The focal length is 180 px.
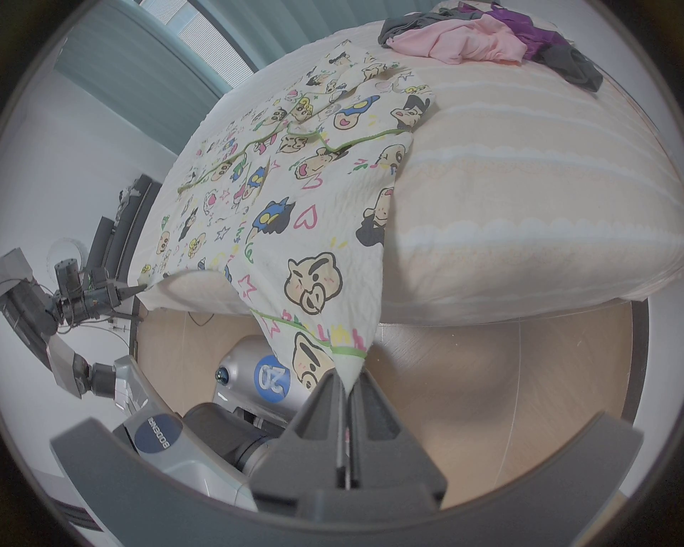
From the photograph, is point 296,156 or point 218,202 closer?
point 296,156

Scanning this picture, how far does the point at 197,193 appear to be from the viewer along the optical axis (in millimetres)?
301

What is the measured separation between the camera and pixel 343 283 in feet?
0.32

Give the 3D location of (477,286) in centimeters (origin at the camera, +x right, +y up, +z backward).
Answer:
(10.2, -1.0, -11.8)

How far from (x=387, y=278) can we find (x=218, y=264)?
0.618ft

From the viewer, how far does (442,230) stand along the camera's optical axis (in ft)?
0.39

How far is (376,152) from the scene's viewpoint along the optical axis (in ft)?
0.44

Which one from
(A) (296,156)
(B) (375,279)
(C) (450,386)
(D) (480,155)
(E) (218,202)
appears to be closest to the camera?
(B) (375,279)

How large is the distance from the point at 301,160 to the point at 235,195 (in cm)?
11.7

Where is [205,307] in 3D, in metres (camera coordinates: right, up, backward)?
(-0.266, -0.067, -0.307)

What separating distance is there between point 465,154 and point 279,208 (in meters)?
0.17

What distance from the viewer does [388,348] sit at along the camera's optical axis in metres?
0.48

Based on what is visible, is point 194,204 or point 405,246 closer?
point 405,246

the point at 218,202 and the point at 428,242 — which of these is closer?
the point at 428,242

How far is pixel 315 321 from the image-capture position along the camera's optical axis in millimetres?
99

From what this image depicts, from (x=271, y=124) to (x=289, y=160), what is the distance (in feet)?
0.45

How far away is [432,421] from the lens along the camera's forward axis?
360mm

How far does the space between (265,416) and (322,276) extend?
347mm

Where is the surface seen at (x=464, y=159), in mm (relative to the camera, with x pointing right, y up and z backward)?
(105, 97, -123)

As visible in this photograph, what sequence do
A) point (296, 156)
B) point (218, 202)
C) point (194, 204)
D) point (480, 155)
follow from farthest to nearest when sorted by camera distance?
1. point (194, 204)
2. point (218, 202)
3. point (296, 156)
4. point (480, 155)

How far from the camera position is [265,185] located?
20.0 centimetres

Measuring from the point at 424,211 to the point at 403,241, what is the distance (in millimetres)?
29

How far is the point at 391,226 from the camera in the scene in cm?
13.3
